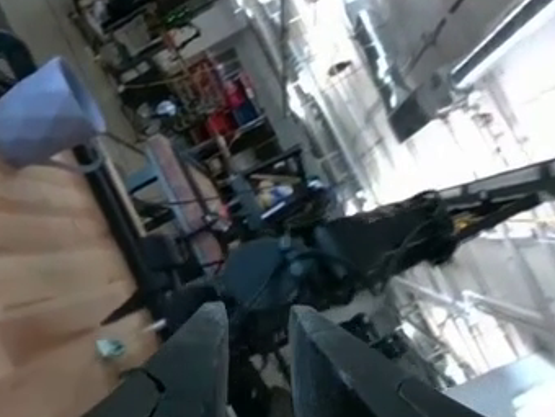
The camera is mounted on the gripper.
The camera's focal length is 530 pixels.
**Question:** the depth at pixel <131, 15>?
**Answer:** I'd say 491.8 cm.

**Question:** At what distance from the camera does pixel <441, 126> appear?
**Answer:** The camera is 432.3 cm from pixel <441, 126>.

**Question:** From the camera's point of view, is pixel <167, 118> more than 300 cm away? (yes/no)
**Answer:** yes

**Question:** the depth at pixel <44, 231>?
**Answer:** 53.2 cm or so.

